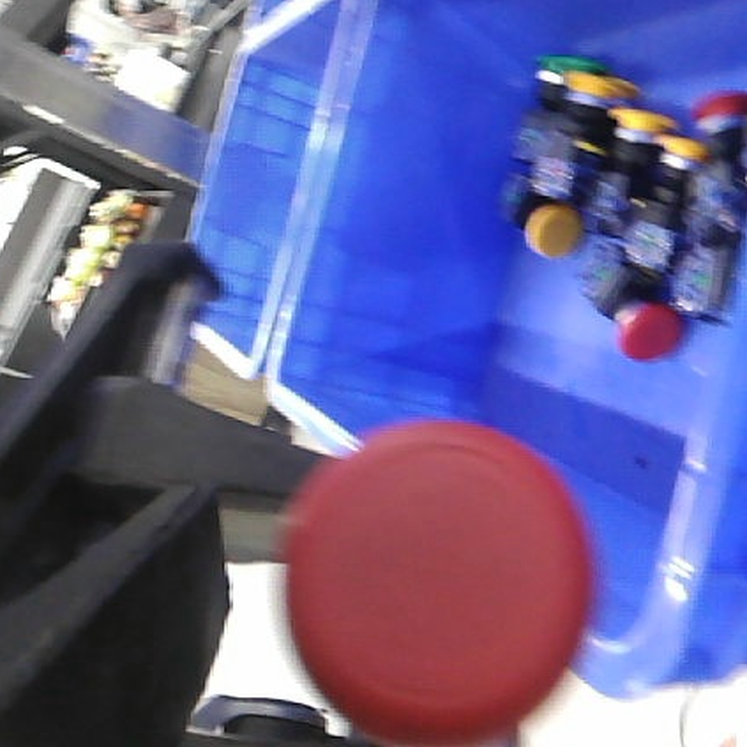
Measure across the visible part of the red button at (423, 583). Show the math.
Actual size: about 3.5 cm
Opposite edges: (288, 583), (590, 583)
Size in pixels = 590 - 288 = 302 px
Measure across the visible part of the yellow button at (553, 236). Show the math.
Actual size: about 3.7 cm
Opposite edges: (553, 203), (553, 256)
Size in pixels = 256 - 203 = 53 px
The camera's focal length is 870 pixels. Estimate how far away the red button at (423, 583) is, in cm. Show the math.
Distance from the camera = focal length * actual size / size in pixels = 870 * 3.5 / 302 = 10.1 cm
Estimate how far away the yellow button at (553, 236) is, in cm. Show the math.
Distance from the camera = focal length * actual size / size in pixels = 870 * 3.7 / 53 = 60.7 cm
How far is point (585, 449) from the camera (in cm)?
53.9
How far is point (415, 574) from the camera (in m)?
0.101
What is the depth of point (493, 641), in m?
0.097
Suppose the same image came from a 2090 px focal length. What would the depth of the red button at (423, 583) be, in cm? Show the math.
Distance from the camera = focal length * actual size / size in pixels = 2090 * 3.5 / 302 = 24.2 cm
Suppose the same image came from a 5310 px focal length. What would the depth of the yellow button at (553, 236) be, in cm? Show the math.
Distance from the camera = focal length * actual size / size in pixels = 5310 * 3.7 / 53 = 370.7 cm
